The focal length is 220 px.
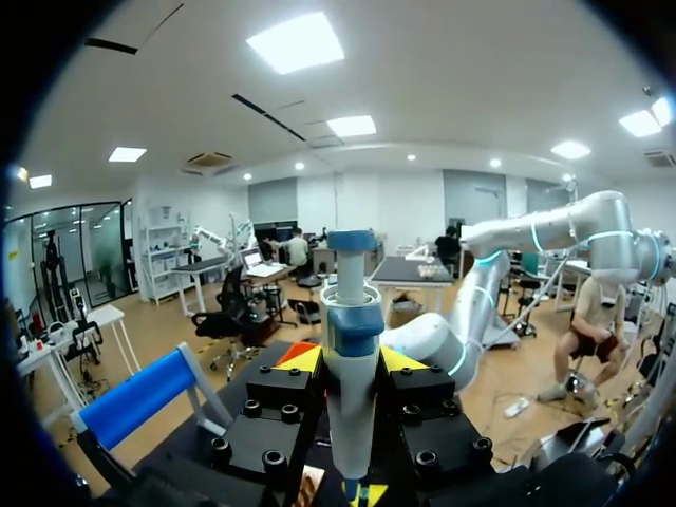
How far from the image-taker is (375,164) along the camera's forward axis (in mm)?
4595

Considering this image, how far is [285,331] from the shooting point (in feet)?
8.298

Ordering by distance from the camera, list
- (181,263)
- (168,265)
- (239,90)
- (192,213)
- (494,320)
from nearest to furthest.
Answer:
1. (239,90)
2. (494,320)
3. (168,265)
4. (181,263)
5. (192,213)

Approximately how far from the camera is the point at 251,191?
5716 millimetres

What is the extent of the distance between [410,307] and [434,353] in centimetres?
206.8

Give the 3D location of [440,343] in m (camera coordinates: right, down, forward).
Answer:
(0.155, 0.134, 0.342)

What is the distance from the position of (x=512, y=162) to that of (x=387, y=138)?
2.703 m

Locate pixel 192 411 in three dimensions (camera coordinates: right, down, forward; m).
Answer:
(-1.154, 1.082, 1.077)

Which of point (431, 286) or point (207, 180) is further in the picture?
point (207, 180)

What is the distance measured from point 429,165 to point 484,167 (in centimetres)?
132.2

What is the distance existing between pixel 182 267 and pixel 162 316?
3.141 feet

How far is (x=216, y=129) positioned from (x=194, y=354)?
8.973 feet

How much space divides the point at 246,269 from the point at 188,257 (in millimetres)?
3043

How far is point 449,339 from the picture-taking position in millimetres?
350

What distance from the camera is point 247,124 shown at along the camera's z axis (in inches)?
88.90

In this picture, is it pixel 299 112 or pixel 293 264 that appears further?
pixel 293 264

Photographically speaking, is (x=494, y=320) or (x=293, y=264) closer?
(x=494, y=320)

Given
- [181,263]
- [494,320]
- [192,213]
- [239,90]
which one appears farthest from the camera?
[192,213]

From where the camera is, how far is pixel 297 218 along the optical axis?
5594 mm

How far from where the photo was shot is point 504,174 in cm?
434.6

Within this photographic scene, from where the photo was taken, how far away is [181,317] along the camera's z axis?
104.71 inches

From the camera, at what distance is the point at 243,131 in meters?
2.448

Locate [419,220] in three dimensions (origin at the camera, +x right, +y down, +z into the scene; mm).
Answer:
(1629, -1029, 4961)
